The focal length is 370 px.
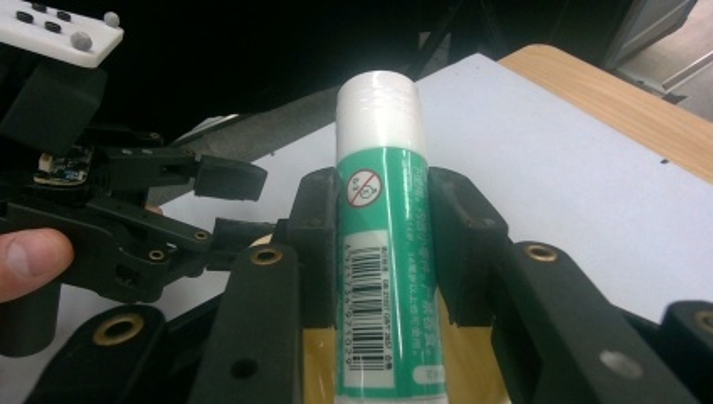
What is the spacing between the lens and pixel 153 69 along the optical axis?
3.313 ft

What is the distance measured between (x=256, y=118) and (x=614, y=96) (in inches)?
48.49

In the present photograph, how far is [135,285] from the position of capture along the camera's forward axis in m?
0.143

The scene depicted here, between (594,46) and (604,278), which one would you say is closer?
(604,278)

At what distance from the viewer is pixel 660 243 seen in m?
0.242

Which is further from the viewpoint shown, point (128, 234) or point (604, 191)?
point (604, 191)

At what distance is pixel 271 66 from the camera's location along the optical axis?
118.4 centimetres

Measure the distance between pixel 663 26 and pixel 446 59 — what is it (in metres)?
0.890

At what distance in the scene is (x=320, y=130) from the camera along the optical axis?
33.5cm

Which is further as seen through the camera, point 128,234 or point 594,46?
point 594,46

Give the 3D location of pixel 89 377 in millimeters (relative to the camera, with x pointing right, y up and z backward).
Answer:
(-36, -24, -48)

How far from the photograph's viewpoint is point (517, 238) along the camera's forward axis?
0.252 meters

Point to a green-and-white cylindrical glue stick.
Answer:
(385,253)

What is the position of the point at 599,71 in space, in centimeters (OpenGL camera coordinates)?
(26.6, 14.2, -39.6)

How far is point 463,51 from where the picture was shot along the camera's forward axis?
1.412 metres

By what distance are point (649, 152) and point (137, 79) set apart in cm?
114.4

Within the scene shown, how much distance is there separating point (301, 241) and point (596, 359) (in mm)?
53

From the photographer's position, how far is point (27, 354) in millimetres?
184
